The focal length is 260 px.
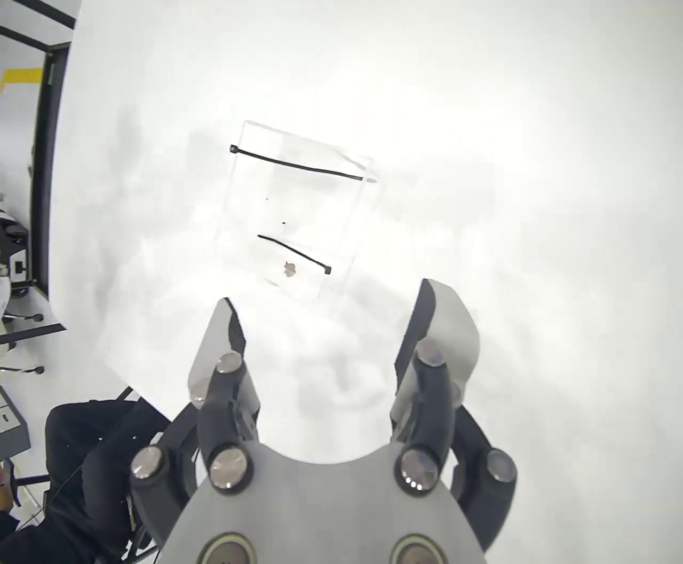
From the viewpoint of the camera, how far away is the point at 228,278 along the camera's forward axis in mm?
241

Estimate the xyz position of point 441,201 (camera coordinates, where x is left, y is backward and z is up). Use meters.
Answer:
(-0.073, -0.171, 0.049)

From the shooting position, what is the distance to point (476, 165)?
161 millimetres

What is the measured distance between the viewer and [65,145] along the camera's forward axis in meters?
0.321

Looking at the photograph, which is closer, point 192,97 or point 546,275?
point 546,275

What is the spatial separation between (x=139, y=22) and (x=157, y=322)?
1.108ft

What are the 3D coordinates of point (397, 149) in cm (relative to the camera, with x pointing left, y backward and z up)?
(-4.5, -17.7, 8.7)

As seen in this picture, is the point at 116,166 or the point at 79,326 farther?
the point at 79,326

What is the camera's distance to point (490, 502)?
0.199ft

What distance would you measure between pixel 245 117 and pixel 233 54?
2.39 inches

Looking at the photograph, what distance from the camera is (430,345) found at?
81mm

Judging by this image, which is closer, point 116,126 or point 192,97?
point 192,97

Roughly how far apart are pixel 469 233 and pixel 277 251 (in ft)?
0.484

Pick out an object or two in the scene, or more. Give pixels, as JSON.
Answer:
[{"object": "shorter zip tie", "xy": [328, 270]}, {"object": "longer zip tie", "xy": [300, 167]}, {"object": "clear sheet", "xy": [331, 224]}]

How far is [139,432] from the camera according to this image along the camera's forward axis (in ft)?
2.751

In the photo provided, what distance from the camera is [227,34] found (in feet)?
0.705

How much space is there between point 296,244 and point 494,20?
20.6 cm

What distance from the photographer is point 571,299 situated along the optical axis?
0.487 feet
